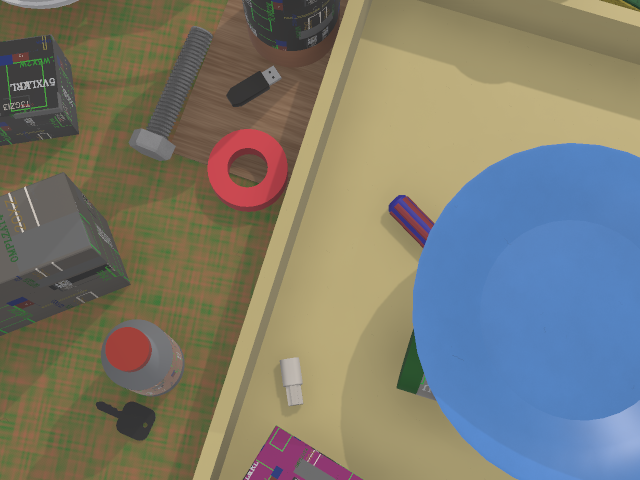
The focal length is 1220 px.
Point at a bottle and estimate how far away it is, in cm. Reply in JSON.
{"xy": [142, 358], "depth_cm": 83.0}
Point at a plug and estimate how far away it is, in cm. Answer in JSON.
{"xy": [292, 380], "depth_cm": 93.2}
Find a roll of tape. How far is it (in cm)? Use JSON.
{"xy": [239, 148], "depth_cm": 96.4}
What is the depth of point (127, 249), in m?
0.971
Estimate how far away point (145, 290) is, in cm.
96.4
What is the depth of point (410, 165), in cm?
97.7
